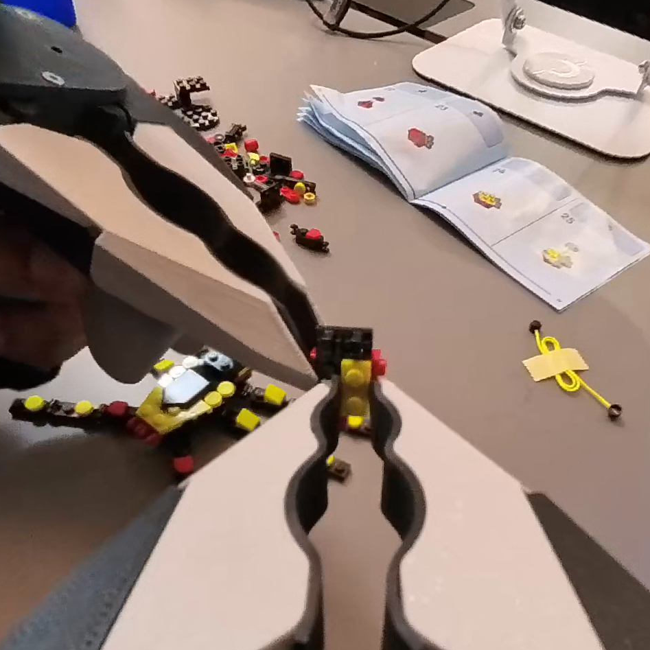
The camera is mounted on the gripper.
- Estimate the true distance between the spot at pixel (x=498, y=229) and the spot at pixel (x=268, y=642).
[A] 116 mm [B] 351 mm [C] 202 mm
- [B] 351 mm
- Estimate the true distance between the spot at pixel (x=526, y=226) and the spot at pixel (x=14, y=539).
[A] 167 mm [B] 39 mm [C] 81 mm [D] 343 mm
- [D] 343 mm
- Estimate the true distance between the spot at pixel (x=592, y=618) and the spot at pixel (x=524, y=591).
- 9 mm
- How much distance separates the camera from the spot at pixel (x=524, y=591)?
[A] 69 mm [B] 37 mm
- [A] 69 mm
- Guess how far the spot at pixel (x=526, y=226) is from the lens.
[A] 381 mm [B] 779 mm [C] 267 mm [D] 545 mm
- [A] 381 mm
- Check if the spot at pixel (x=14, y=539) is closer to camera than the spot at pixel (x=253, y=602).
[A] Yes [B] No
- [B] No
- Estimate how far from the lens the spot at pixel (x=592, y=618) is.
[A] 178 mm [B] 38 mm [C] 64 mm [D] 107 mm
- [C] 64 mm
- From where this photo was taken, how far away is the spot at pixel (x=268, y=642)?
[A] 63 mm [B] 90 mm
- [A] 63 mm
